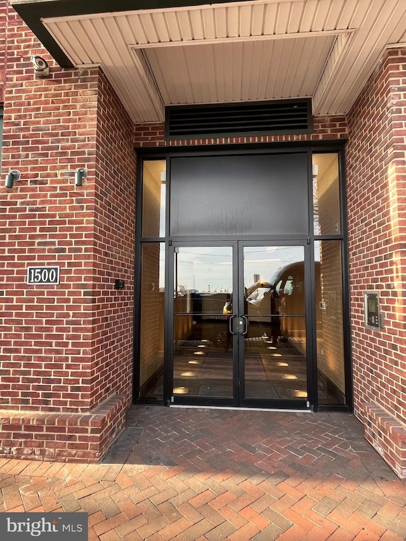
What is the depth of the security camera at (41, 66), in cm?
292.9
